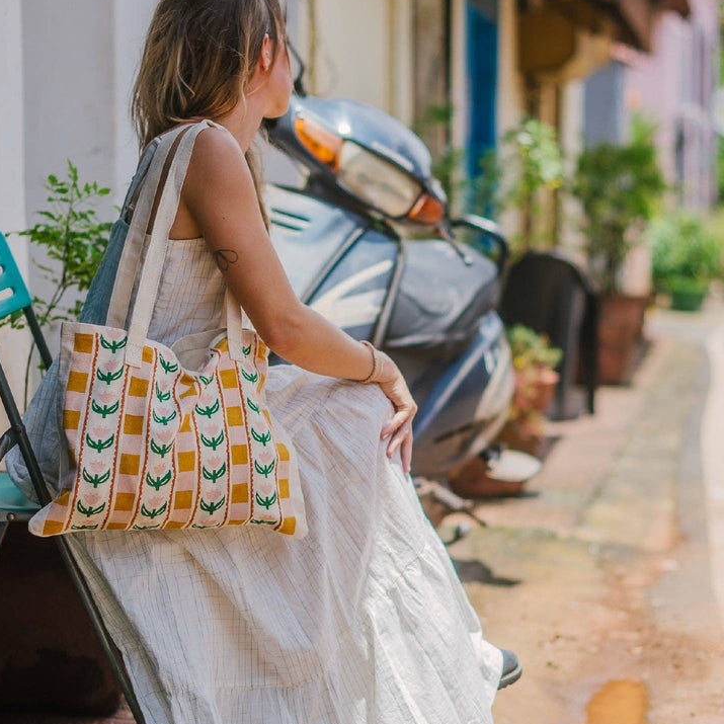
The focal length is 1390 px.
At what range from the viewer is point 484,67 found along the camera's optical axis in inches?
434

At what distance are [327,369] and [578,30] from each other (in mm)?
9855

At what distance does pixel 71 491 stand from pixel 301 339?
57 cm

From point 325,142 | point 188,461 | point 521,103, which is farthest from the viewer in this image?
point 521,103

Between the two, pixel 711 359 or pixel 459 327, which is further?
pixel 711 359

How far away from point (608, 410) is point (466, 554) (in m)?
4.64

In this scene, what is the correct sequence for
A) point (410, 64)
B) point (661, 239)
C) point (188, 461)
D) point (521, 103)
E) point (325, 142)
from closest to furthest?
point (188, 461) → point (325, 142) → point (410, 64) → point (521, 103) → point (661, 239)

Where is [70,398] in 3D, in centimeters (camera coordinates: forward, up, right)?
(262, -7, -55)

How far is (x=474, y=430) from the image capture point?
16.3 ft

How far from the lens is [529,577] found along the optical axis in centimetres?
558

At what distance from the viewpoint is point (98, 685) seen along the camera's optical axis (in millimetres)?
3485

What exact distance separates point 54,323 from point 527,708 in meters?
1.90

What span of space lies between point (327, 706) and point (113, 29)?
250 cm

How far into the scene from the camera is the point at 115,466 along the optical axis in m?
2.63

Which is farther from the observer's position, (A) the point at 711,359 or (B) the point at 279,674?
(A) the point at 711,359

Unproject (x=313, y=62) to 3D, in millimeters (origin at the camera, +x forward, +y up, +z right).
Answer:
(6194, 1328, -216)

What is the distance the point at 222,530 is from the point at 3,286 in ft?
2.49

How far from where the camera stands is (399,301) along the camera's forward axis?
4.48 m

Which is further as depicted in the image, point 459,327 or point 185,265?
point 459,327

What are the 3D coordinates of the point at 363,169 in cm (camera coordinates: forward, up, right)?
(433, 60, 0)

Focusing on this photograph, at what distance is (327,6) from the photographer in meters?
6.67

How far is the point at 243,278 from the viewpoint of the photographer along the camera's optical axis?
2785 mm

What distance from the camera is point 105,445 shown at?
262 cm
